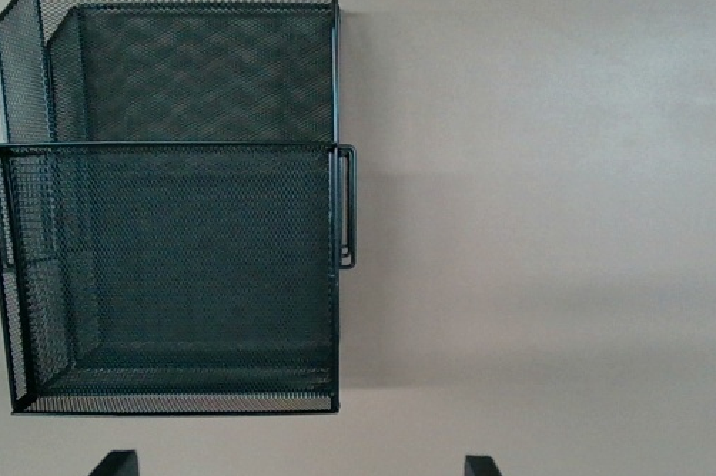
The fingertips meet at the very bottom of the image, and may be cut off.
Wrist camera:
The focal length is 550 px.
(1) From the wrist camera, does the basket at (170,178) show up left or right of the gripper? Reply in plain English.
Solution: To grasp the basket at (170,178), the jaws have to slide left.
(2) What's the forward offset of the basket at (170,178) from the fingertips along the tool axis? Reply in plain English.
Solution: For the fingertips to be even with the basket at (170,178), the arm must advance 37.5 cm.
